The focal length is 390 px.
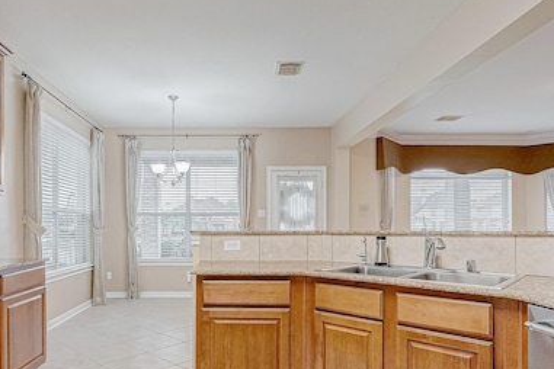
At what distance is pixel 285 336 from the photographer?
217 centimetres

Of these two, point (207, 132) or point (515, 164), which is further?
point (515, 164)

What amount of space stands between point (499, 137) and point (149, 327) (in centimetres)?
658

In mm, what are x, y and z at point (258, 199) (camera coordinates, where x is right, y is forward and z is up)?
(-351, 6368, -269)

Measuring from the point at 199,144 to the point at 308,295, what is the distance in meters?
4.52

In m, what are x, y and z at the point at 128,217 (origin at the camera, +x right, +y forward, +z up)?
(-2.36, 5.85, -0.52)

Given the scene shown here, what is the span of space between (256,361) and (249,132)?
15.3ft

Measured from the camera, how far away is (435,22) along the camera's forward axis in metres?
3.23

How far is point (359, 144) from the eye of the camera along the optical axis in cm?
652

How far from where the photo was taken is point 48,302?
3.94m

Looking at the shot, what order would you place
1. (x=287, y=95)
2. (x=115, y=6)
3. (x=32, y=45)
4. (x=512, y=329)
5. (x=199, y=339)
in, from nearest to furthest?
(x=512, y=329) < (x=199, y=339) < (x=115, y=6) < (x=32, y=45) < (x=287, y=95)

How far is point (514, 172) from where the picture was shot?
7447 millimetres

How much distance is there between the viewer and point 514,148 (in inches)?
292

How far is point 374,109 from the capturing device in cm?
475

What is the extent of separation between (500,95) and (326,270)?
4081 millimetres

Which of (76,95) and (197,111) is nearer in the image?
(76,95)

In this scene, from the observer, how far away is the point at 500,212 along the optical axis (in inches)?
298

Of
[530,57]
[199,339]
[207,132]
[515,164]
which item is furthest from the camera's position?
[515,164]

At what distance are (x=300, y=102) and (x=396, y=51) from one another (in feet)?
5.45

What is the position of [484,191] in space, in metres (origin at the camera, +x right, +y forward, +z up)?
(3.66, 7.55, -0.16)

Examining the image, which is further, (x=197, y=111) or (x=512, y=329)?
(x=197, y=111)

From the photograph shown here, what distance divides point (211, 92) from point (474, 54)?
2747 millimetres

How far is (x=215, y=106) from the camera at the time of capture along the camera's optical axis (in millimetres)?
5239
